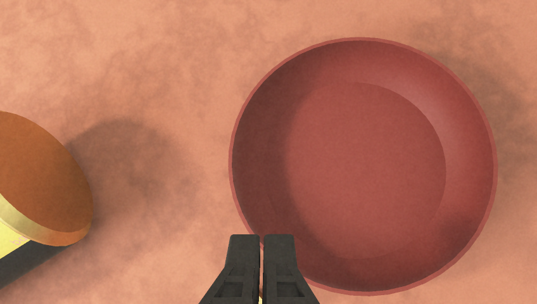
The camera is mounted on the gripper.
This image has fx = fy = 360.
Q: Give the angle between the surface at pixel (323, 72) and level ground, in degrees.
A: ~52 degrees.
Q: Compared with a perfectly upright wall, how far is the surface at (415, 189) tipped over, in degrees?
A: ~90 degrees.
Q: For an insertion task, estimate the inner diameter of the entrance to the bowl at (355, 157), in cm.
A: ~11.0 centimeters.
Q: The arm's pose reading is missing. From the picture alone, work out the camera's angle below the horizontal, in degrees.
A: ~76 degrees.
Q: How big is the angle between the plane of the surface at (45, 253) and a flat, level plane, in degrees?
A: ~86 degrees.
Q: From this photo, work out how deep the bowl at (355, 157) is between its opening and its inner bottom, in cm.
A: ~2.4 centimeters.
